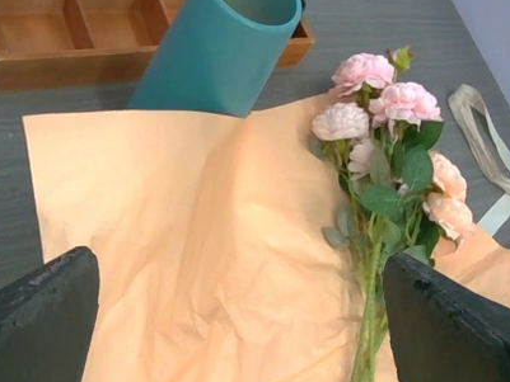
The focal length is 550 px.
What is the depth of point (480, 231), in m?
0.64
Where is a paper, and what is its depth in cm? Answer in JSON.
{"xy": [197, 196], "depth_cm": 38.7}
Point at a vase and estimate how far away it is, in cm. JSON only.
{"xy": [223, 41], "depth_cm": 35.8}
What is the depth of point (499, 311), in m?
0.10
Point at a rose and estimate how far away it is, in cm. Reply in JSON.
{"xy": [365, 69], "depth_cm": 60.1}
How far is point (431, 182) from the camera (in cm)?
55.2
